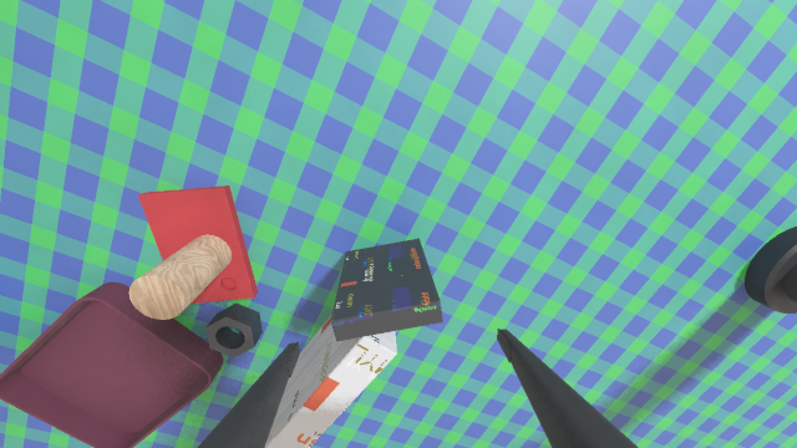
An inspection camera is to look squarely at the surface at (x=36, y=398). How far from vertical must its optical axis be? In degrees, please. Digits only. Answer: 90
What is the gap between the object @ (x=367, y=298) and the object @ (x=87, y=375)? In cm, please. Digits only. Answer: 15.8
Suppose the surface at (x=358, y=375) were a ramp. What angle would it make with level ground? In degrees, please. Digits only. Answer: 0
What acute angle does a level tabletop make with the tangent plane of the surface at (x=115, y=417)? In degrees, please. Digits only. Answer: 0
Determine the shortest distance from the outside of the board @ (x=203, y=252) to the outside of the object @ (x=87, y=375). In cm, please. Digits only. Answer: 2.5
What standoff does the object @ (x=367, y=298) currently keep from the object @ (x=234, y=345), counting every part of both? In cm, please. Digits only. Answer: 9.7
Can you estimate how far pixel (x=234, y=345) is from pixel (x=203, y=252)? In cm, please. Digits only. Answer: 10.4
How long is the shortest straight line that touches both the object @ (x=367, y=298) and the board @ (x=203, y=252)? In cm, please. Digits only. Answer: 8.4
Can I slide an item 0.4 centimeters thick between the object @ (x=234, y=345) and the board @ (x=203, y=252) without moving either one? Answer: Yes.
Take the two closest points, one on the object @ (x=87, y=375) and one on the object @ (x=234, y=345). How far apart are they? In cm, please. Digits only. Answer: 1.8
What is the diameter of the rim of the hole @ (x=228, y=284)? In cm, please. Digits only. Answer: 1.3
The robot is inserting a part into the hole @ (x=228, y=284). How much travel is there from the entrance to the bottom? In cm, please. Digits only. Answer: 0.4
